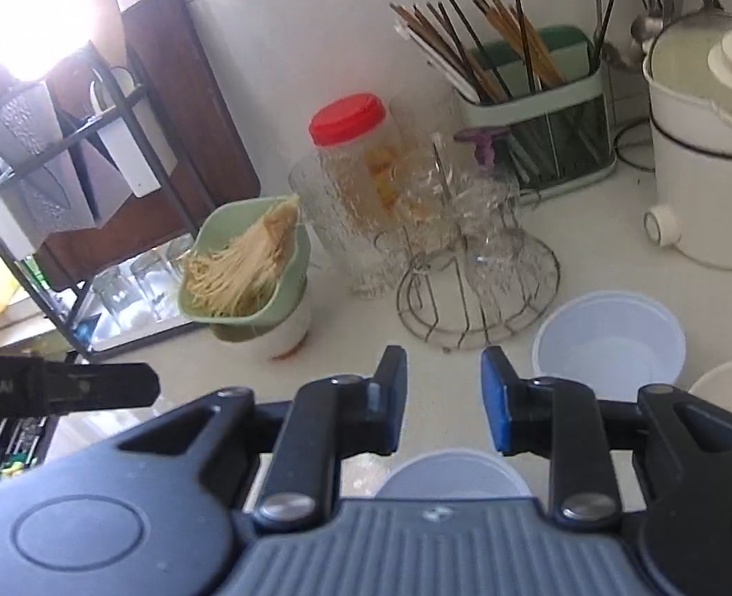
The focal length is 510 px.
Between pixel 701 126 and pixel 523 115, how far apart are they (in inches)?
8.30

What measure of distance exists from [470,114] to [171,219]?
38.6 centimetres

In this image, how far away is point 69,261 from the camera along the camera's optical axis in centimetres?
66.1

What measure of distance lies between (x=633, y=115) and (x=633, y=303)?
381 mm

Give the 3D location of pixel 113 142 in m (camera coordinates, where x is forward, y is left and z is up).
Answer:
(0.479, 0.272, 0.152)

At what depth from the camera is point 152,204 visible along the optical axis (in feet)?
1.966

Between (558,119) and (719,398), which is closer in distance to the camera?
(719,398)

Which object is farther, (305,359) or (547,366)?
(305,359)

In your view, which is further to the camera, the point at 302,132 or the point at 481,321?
the point at 302,132

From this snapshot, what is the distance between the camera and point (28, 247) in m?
0.557

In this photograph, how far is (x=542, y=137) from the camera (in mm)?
521

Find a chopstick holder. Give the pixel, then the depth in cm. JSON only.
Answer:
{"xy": [534, 117], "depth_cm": 50.1}

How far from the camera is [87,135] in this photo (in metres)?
0.465

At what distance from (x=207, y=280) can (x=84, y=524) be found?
1.534 ft

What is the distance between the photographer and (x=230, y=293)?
0.485 meters

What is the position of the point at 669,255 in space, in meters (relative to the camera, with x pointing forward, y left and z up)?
(0.437, -0.295, 0.035)

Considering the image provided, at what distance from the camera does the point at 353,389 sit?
0.330ft

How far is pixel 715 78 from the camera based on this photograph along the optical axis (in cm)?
32.4
